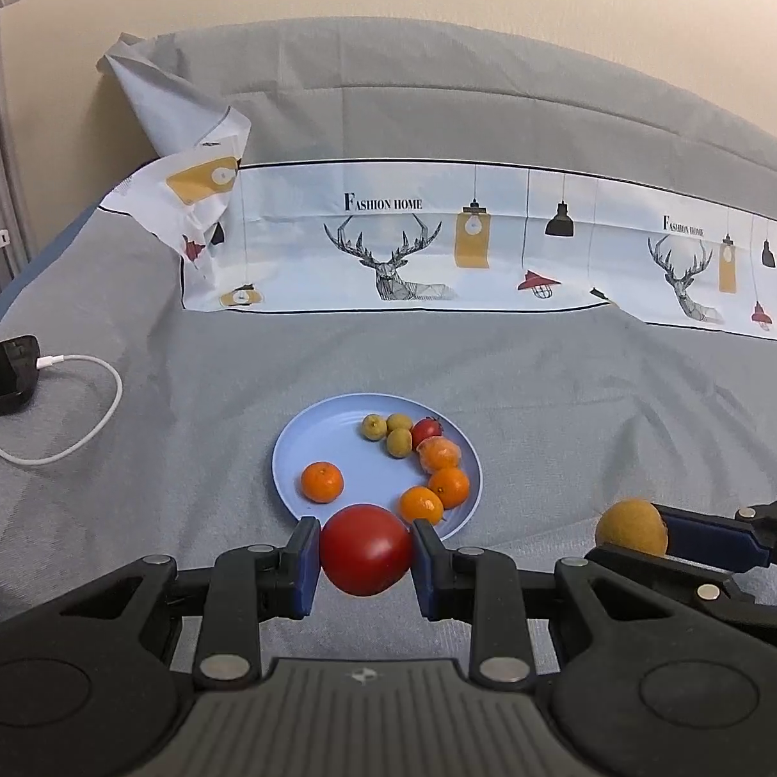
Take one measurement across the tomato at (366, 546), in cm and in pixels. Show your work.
Actual span ≈ 2.7 cm
Endpoints: (331, 582), (396, 517)
Span in the image = √((396 - 331)² + (582 - 517)²) = 92 px
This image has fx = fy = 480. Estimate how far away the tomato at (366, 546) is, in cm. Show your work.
Depth = focal length × actual span / span in the image = 480 × 2.7 / 92 = 14.1 cm
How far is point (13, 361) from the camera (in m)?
0.282
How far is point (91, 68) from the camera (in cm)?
61.9
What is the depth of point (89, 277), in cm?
40.6
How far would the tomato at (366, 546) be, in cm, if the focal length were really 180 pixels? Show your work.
Depth = focal length × actual span / span in the image = 180 × 2.7 / 92 = 5.3 cm
